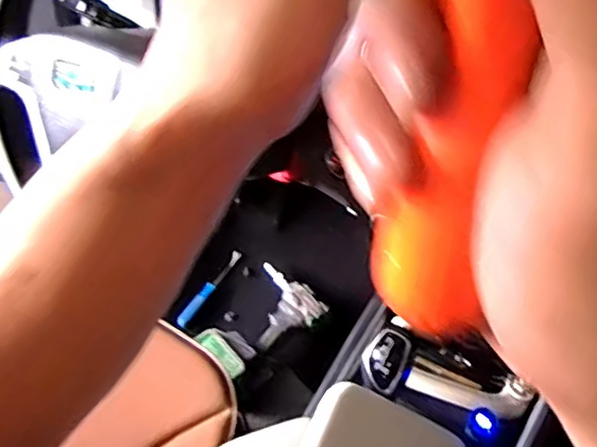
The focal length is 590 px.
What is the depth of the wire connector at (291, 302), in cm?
117.1
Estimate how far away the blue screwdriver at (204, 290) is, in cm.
122.5
